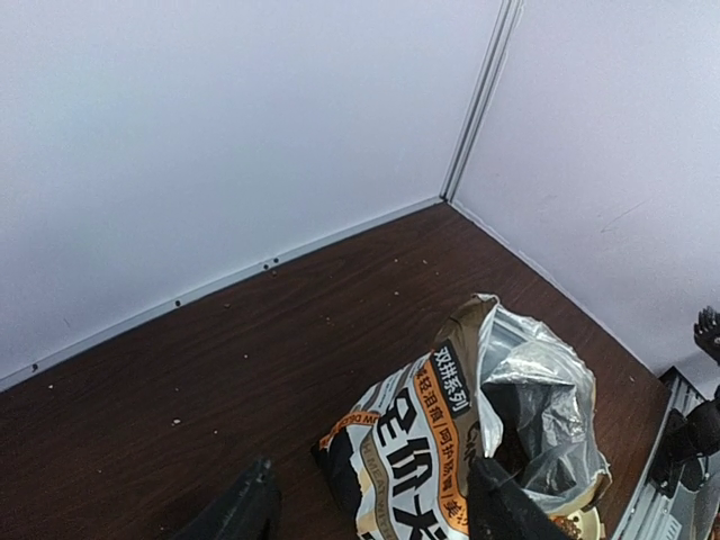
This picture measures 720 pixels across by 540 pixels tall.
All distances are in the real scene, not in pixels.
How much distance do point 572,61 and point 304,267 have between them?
0.669m

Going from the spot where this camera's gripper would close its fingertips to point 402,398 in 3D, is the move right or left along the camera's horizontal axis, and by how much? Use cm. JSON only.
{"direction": "right", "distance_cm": 2.3}

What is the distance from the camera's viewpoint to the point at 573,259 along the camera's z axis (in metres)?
0.776

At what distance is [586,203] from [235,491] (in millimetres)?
827

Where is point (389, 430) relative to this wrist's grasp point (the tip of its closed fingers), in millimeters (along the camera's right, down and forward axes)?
(14, 58, 176)

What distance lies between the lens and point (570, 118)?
0.655 metres

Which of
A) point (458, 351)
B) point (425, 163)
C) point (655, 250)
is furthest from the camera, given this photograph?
point (425, 163)

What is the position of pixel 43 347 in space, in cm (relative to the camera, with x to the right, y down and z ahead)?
(-49.7, 10.0, 42.5)

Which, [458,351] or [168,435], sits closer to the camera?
[458,351]

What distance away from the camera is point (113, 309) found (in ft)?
1.626

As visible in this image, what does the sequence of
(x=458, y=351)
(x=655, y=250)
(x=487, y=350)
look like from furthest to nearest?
(x=655, y=250), (x=487, y=350), (x=458, y=351)

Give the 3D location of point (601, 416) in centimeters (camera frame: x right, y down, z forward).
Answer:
(40.0, 23.3, 54.4)

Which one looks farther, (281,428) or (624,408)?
(624,408)

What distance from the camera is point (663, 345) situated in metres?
0.661

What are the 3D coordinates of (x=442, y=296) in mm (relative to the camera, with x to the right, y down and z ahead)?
(133, 27, 680)

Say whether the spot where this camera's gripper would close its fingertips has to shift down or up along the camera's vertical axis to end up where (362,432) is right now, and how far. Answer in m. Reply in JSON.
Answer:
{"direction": "down", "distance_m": 0.075}

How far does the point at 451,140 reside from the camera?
83.3cm

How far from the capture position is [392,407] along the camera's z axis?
277 millimetres

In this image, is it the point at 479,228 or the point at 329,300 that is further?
the point at 479,228

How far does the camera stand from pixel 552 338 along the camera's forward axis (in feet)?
0.904

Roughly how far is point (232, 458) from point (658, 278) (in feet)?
2.717

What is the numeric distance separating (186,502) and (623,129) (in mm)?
923

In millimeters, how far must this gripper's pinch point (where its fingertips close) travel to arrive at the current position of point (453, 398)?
156

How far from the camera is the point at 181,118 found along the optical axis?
0.404 meters

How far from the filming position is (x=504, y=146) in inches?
31.49

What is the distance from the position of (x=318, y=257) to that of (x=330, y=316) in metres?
0.142

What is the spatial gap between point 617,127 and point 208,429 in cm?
85.7
